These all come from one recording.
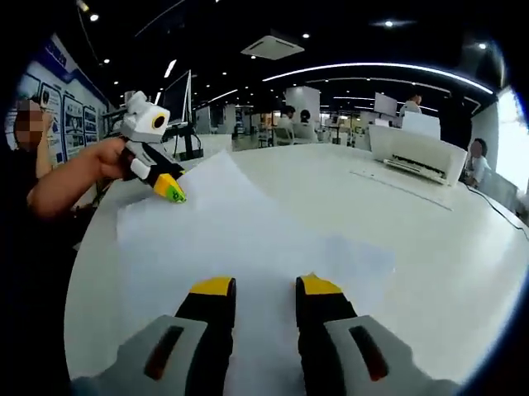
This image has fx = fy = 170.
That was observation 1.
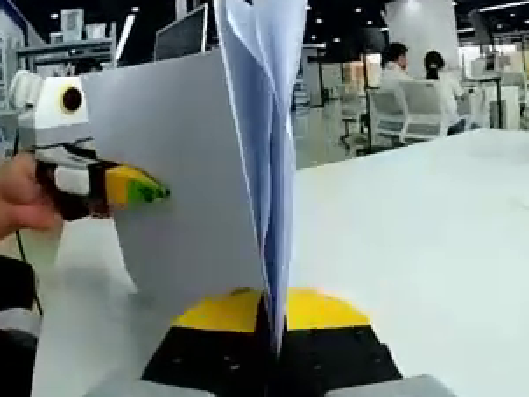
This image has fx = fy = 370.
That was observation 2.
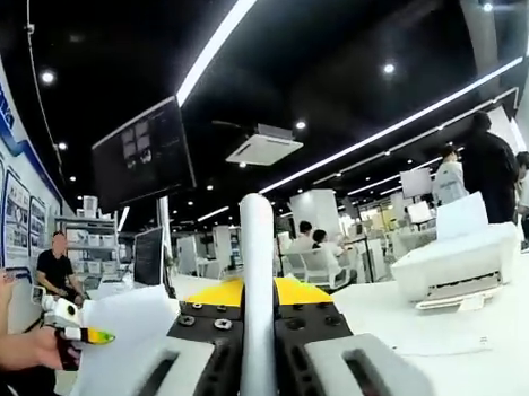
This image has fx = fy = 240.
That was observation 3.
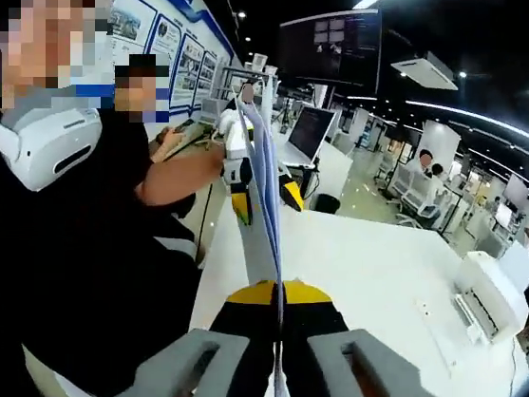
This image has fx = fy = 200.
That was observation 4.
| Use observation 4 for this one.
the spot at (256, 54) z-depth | 13.1 feet. |
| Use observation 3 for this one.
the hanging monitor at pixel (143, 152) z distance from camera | 2.7 feet. |
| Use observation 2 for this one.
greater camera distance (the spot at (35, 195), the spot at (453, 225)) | The spot at (453, 225). |
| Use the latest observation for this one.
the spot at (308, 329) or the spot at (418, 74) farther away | The spot at (418, 74). |
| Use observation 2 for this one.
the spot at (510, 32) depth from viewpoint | 16.3 feet. |
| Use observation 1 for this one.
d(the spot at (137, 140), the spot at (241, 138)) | 17.2 feet. |
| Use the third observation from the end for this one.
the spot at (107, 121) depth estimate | 0.9 feet. |
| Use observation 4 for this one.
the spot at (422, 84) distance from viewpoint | 7.6 feet. |
